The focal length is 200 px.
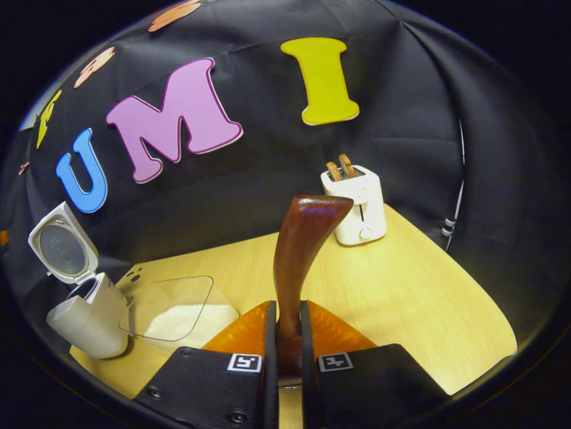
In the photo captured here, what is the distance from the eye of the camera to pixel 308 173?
1.695 feet

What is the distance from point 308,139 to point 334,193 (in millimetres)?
192

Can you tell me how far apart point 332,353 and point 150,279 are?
2.319ft

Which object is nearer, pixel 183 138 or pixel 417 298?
pixel 417 298

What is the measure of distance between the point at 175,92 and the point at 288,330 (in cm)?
55.2

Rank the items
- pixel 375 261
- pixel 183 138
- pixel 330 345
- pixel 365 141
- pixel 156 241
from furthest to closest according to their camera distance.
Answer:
1. pixel 156 241
2. pixel 365 141
3. pixel 183 138
4. pixel 375 261
5. pixel 330 345

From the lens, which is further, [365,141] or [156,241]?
[156,241]

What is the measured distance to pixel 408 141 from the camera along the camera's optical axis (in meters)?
0.421

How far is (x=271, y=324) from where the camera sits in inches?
3.99

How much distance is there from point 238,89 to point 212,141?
6.36 inches

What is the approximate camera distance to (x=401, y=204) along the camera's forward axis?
1.732 feet

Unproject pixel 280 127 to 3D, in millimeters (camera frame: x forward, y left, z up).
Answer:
(433, 12, 241)

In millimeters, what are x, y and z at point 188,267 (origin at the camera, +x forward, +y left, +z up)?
(548, 313, -191)

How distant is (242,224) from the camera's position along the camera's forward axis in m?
0.590

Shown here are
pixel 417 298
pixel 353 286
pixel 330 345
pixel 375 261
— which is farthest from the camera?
pixel 375 261

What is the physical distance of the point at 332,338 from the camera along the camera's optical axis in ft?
0.273

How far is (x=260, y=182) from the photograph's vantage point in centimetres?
51.5

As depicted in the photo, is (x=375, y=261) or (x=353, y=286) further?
(x=375, y=261)

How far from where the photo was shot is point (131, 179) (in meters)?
0.434

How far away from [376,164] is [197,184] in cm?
50.4

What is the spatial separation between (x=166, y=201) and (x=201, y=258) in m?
0.241

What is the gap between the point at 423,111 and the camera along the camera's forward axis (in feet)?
1.163

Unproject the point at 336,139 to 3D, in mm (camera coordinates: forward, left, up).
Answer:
(465, -133, 225)
